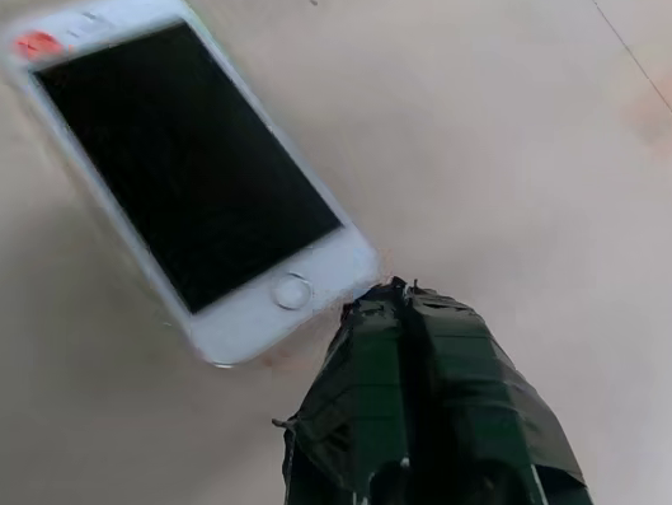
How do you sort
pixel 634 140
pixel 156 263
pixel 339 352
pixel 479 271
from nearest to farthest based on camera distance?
pixel 339 352 < pixel 156 263 < pixel 479 271 < pixel 634 140

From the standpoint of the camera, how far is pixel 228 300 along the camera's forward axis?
132 mm

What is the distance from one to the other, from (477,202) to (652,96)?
13.5cm

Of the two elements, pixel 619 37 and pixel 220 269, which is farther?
pixel 619 37

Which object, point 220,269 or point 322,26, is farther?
point 322,26

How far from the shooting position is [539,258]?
180mm

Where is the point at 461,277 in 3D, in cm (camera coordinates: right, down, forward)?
(4.2, 0.9, 16.6)

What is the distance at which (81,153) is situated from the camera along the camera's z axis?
13.9 cm

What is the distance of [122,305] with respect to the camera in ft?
0.432

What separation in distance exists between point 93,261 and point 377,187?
8.9 centimetres

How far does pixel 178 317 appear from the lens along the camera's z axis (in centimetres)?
13.0

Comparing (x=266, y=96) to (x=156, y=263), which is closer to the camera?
(x=156, y=263)

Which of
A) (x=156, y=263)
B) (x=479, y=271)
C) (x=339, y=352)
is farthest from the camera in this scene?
(x=479, y=271)

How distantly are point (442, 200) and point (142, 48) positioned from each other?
4.27 inches

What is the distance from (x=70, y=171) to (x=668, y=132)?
0.822 feet

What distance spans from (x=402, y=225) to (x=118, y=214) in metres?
0.086

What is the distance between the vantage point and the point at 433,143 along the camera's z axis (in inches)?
7.30

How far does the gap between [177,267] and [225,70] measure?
0.068 meters

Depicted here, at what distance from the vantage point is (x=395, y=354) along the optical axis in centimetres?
6.9

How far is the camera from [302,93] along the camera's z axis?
0.581ft

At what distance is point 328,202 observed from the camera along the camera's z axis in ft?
0.502

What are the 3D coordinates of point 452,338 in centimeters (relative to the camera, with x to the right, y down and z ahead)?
(1.6, 1.2, 7.0)

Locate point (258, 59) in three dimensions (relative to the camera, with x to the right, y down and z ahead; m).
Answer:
(-0.027, -0.068, 0.178)
